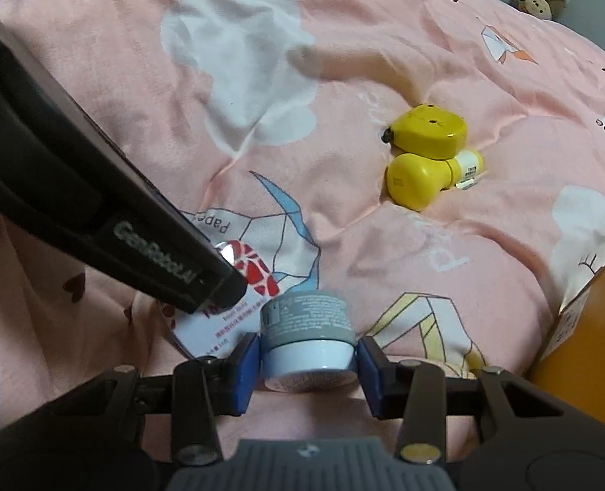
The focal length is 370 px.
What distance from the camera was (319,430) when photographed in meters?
0.138

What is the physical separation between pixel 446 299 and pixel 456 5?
44.2cm

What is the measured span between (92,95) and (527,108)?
15.39 inches

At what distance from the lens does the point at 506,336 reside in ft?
0.610

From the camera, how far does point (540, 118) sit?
0.308 metres

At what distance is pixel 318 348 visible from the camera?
0.412 feet

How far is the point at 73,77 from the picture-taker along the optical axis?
14.1cm

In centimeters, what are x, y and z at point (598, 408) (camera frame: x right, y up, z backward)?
(10.4, -5.7, -9.5)

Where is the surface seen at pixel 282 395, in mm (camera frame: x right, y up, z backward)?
(-8, -59, -143)

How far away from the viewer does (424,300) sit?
0.591 feet

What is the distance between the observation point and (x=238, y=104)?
215mm

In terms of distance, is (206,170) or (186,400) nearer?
(186,400)

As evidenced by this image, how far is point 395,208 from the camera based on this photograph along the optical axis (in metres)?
0.238

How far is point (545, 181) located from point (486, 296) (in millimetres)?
137

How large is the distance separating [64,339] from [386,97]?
259mm

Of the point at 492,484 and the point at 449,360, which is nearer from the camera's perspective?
the point at 492,484

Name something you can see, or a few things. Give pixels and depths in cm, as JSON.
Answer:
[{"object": "small grey-and-white jar", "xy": [309, 337], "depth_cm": 12.7}]

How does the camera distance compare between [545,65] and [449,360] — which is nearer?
[449,360]
